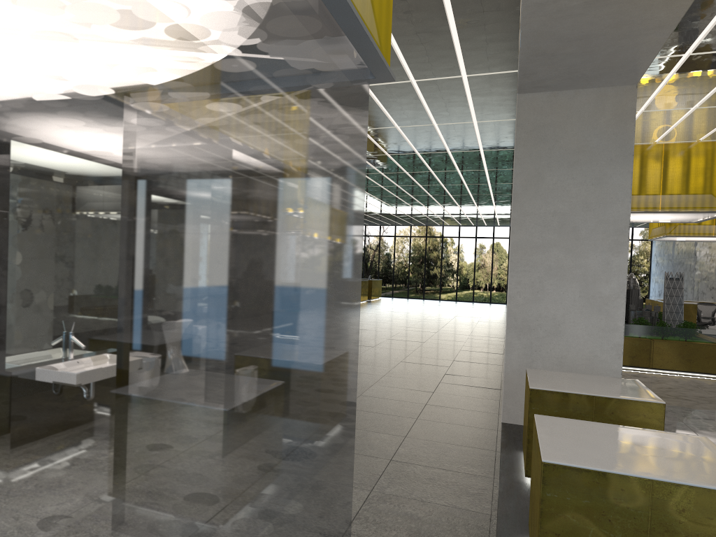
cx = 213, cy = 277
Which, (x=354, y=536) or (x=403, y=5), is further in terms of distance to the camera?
(x=403, y=5)

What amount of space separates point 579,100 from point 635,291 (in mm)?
12493

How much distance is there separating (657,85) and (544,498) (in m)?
9.86

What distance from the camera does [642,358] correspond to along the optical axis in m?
15.7

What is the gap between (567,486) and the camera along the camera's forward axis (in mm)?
4177

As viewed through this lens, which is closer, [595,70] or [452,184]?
[595,70]

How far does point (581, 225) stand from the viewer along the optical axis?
9300 millimetres

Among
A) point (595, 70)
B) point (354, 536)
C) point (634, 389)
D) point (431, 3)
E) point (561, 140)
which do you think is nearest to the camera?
point (354, 536)

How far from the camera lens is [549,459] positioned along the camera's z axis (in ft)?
13.9

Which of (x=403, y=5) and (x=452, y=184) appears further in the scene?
(x=452, y=184)

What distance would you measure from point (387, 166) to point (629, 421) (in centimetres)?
1490

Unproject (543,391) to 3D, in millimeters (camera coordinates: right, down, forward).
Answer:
(3793, 1305, 6854)

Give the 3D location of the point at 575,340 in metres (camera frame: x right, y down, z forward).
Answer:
(5.67, 0.98, 9.35)

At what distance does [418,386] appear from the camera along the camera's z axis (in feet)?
41.2

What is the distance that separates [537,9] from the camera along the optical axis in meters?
6.53

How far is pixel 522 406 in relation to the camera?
31.8 ft

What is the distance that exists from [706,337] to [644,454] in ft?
47.7

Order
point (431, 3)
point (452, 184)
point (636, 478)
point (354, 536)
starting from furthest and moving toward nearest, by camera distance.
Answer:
point (452, 184) > point (431, 3) > point (354, 536) > point (636, 478)

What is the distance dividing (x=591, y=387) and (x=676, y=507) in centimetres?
349

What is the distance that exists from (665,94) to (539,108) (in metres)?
3.65

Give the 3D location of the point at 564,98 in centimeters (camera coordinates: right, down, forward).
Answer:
(554, -281, 938)

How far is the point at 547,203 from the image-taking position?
31.2 feet

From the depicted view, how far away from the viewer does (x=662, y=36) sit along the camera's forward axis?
7146 millimetres
